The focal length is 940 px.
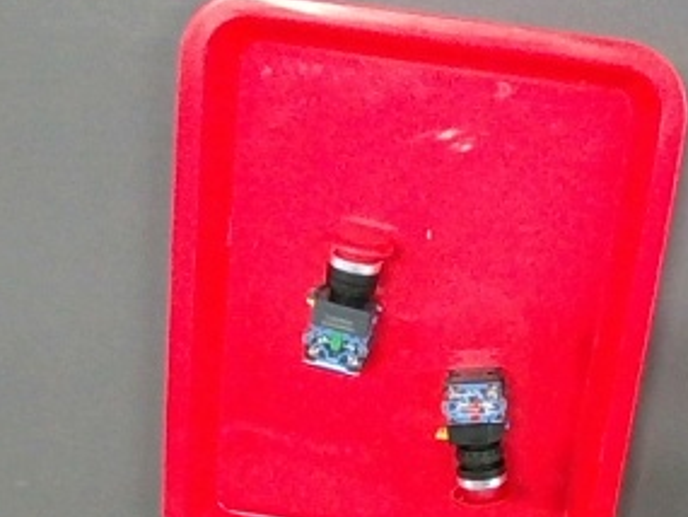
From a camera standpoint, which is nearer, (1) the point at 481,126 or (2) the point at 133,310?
(1) the point at 481,126

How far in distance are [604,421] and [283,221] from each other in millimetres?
213

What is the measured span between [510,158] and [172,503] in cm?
28.5

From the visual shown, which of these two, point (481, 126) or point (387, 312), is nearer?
point (481, 126)

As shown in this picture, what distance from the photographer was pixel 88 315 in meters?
0.576

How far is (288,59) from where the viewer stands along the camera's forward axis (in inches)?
20.49

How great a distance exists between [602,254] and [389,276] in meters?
0.120

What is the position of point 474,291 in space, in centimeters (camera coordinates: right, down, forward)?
(7.5, 1.9, 52.8)

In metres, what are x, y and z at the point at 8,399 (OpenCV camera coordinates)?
(-0.201, 0.087, 0.598)

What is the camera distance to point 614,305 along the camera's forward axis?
50.5 cm

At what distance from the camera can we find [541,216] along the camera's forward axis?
0.511m

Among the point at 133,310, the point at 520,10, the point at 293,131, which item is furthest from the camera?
the point at 133,310

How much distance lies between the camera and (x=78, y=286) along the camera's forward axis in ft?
1.883

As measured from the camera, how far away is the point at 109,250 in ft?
1.856

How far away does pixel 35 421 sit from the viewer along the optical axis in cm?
59.8

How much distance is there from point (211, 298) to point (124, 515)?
15.9cm

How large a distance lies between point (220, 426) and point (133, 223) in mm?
129

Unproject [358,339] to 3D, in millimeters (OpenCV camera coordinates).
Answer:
(9, 44, 514)

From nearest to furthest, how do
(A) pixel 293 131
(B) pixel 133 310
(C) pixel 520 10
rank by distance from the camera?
(C) pixel 520 10 → (A) pixel 293 131 → (B) pixel 133 310

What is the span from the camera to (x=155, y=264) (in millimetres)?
562

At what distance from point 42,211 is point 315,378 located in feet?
0.596

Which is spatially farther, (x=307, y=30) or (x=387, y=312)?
(x=387, y=312)

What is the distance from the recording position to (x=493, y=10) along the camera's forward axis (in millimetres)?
496
